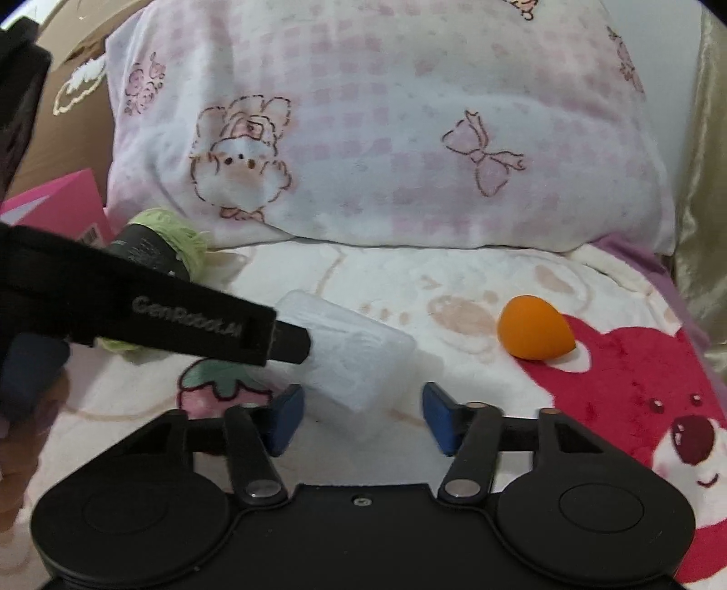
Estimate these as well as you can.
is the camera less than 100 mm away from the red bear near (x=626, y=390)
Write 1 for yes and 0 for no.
0
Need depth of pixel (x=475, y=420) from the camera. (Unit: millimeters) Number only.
91
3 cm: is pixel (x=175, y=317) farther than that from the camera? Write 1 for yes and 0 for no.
1
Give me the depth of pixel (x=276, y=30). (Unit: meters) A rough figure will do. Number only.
0.24
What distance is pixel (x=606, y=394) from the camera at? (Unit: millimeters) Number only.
164
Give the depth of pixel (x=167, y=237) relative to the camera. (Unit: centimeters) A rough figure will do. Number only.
21
